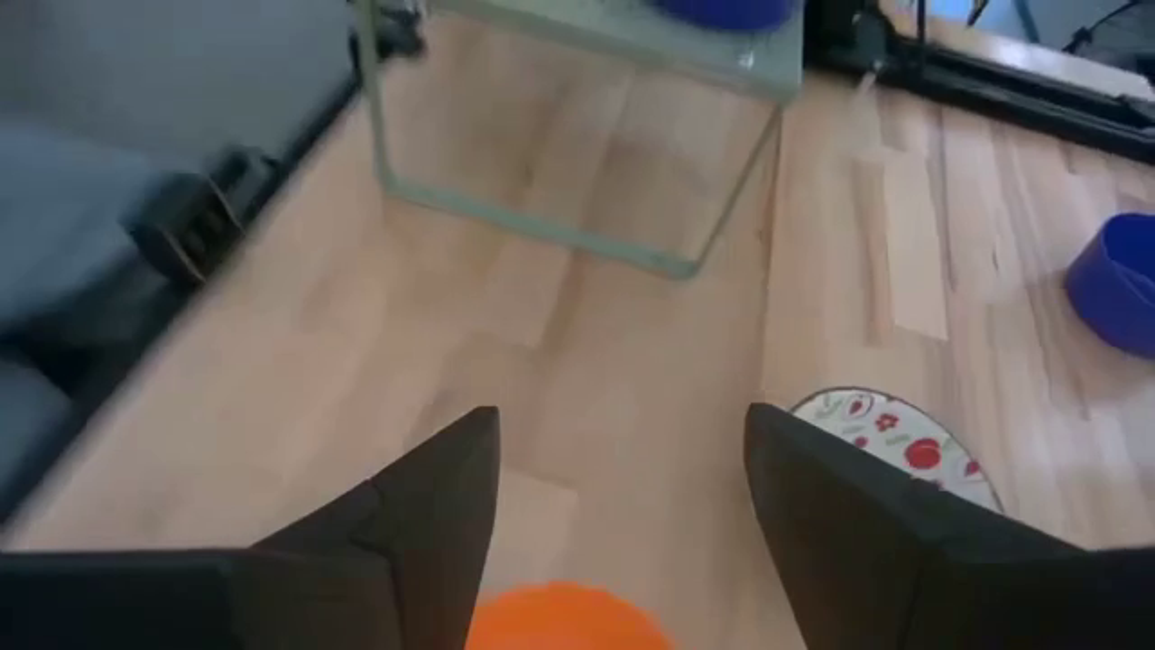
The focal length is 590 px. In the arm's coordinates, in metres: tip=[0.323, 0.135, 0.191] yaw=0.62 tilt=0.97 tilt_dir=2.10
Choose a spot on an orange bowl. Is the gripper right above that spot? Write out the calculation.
Orange bowl: pixel (569, 620)
Where the gripper would land: (545, 598)
Gap right in the image: about 0.012 m
Gap up in the image: about -0.005 m
Image right, in the arm's axes = (cos(yaw), sin(yaw)) = (cos(0.62), sin(0.62)) = (0.814, 0.581)
Image up, in the arm's axes = (-sin(yaw), cos(yaw)) = (-0.581, 0.814)
Move = gap right * image right + gap up * image up = 0.012 * (0.814, 0.581) + (-0.005) * (-0.581, 0.814) = (0.013, 0.003) m
Target = tip + move = (0.323, 0.135) + (0.013, 0.003) = (0.336, 0.138) m
Distance to move = sqrt(0.013^2 + 0.003^2) = 0.013 m
Lined up (within 0.02 m)? 0.013 < 0.02, so yes
